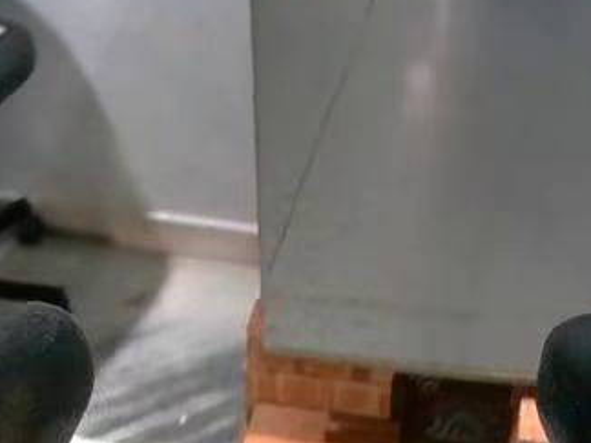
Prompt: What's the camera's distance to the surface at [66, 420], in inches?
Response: 3.7

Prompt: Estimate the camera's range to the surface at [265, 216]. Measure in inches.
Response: 32.5

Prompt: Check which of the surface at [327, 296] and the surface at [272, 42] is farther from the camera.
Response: surface at [327, 296]

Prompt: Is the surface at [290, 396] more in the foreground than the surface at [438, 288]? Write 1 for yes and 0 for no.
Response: 0

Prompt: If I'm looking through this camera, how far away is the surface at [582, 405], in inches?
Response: 3.6

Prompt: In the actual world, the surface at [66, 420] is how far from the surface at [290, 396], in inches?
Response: 37.9

